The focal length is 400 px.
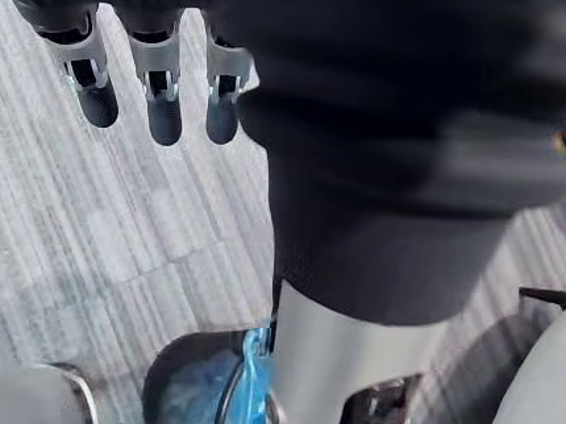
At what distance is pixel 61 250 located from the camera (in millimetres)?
494

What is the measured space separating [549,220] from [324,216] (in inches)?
51.98

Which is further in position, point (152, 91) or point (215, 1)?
point (152, 91)

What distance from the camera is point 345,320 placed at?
0.250 feet

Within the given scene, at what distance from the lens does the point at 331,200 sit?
6.7 centimetres

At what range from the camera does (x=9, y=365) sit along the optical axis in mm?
444

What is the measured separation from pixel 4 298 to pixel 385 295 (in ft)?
1.724

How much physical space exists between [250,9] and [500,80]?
3.6 centimetres

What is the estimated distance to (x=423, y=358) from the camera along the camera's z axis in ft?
0.286

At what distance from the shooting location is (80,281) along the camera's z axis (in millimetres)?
500

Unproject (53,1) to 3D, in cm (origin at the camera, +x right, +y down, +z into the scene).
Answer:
(-4.9, -4.4, 7.8)

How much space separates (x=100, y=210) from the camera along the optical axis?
0.531m

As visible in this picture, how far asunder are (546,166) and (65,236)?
54.6cm

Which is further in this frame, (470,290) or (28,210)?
(28,210)

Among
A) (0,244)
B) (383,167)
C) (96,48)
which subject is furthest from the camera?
(0,244)

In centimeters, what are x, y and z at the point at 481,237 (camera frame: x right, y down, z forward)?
(3.3, 0.4, 7.2)

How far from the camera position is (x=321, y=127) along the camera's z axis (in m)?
0.062

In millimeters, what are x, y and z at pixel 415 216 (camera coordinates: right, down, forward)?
(20, 1, 64)

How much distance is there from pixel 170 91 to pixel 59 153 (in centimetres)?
44.8

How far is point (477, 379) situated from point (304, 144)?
0.984 m

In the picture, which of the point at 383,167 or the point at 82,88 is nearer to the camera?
the point at 383,167

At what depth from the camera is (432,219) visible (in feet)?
0.214

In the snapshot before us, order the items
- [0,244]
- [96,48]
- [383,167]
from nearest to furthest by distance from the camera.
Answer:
[383,167]
[96,48]
[0,244]
